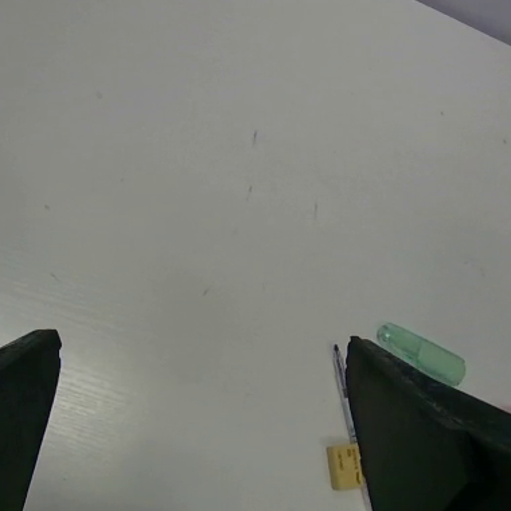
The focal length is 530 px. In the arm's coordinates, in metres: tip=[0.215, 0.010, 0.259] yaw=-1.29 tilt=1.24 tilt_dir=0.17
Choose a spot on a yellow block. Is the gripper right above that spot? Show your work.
Yellow block: at (344, 460)
Where the gripper would land: (110, 423)
Error right in the image ≈ 0.179 m
Error up in the image ≈ -0.023 m
Image right, in the arm's axes = (cos(yaw), sin(yaw)) = (cos(-1.29), sin(-1.29)) = (0.277, -0.961)
Image up, in the arm's axes = (-sin(yaw), cos(yaw)) = (0.961, 0.277)
Move = error right × image right + error up × image up = 0.179 × (0.277, -0.961) + (-0.023) × (0.961, 0.277) = (0.027, -0.178) m
Target = tip + move = (0.215, 0.010) + (0.027, -0.178) = (0.242, -0.168) m
Length of the move = √(0.027² + (-0.178)²) = 0.180 m
Lined up (within 0.02 m)? 0.180 ≥ 0.02, so no
